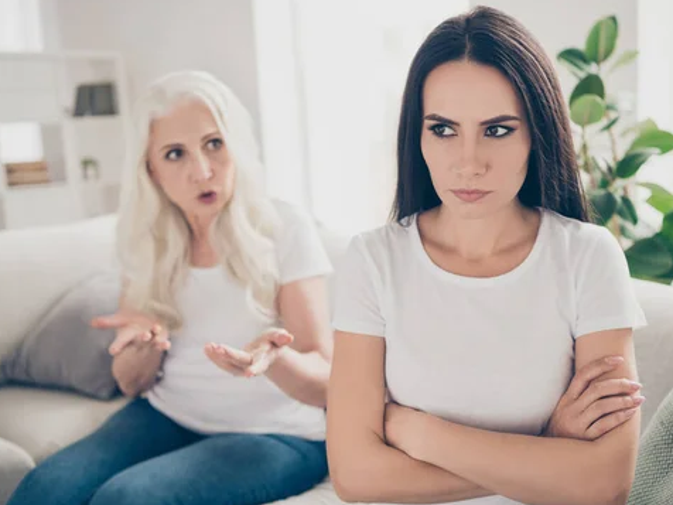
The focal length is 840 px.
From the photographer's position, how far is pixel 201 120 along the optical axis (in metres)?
1.72

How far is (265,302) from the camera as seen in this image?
170cm

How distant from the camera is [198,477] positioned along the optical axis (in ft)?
4.94

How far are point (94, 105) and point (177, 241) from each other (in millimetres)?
3185

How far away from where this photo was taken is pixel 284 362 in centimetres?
152

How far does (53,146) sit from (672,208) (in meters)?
3.74

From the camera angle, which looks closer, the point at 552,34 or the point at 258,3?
the point at 552,34

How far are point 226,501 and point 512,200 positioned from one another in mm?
749

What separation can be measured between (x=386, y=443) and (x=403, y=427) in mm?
42

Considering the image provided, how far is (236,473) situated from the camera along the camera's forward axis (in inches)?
60.4

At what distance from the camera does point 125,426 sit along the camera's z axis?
1721 millimetres

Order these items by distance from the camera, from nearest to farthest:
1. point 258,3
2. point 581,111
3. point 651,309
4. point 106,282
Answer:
1. point 651,309
2. point 581,111
3. point 106,282
4. point 258,3

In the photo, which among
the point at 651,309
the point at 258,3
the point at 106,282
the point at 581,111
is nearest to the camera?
the point at 651,309

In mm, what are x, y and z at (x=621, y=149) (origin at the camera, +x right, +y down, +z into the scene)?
(862, -312, 2507)

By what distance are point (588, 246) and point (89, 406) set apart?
1425 millimetres

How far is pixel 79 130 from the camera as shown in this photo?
184 inches

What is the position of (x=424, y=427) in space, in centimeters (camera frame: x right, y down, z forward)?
(12, 23, 110)

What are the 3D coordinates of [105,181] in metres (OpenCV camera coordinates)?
(-1.30, -0.40, 4.78)

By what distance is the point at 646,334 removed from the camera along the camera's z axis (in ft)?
4.67

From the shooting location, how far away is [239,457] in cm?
157

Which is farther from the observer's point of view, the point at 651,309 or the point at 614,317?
the point at 651,309

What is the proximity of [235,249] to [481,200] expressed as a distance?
75 centimetres

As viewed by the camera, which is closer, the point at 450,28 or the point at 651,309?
the point at 450,28
